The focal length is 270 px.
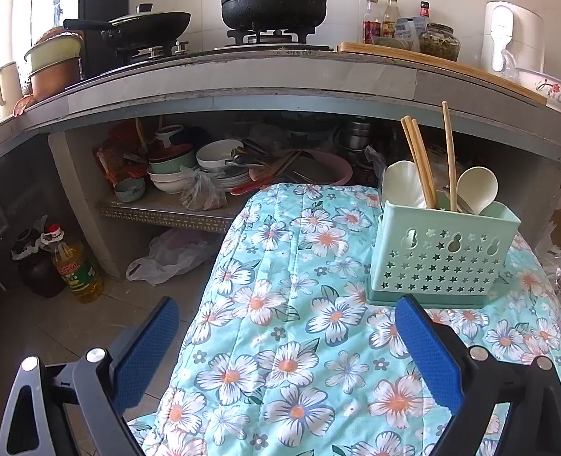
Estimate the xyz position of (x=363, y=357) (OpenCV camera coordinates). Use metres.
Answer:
(0.094, 0.149, 0.274)

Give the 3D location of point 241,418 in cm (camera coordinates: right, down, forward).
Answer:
(-3.9, 18.5, 21.3)

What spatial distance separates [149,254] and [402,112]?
1080mm

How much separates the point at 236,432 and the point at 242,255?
264 mm

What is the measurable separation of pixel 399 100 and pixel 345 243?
0.840 ft

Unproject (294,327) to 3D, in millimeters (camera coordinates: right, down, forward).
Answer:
(17, 121, 313)

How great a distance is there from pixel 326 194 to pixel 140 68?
18.37 inches

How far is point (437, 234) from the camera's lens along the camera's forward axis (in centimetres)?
26.9

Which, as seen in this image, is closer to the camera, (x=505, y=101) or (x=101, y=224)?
(x=505, y=101)

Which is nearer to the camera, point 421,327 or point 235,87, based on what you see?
point 421,327

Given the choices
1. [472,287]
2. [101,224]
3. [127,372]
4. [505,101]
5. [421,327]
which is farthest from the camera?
[101,224]

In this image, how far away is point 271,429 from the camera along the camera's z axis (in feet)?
0.694

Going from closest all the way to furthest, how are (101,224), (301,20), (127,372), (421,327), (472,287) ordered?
(127,372), (421,327), (472,287), (301,20), (101,224)

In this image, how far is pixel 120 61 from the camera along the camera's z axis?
0.588 m

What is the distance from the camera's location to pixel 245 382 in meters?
0.259

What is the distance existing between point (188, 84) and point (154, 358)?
48.9cm

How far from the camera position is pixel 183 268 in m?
1.000

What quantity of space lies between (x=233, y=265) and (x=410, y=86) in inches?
16.01

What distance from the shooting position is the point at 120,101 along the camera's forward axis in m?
0.476

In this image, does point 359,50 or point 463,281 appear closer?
point 463,281

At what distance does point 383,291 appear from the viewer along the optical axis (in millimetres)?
324

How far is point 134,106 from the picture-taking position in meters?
0.496

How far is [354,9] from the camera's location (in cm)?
68.6
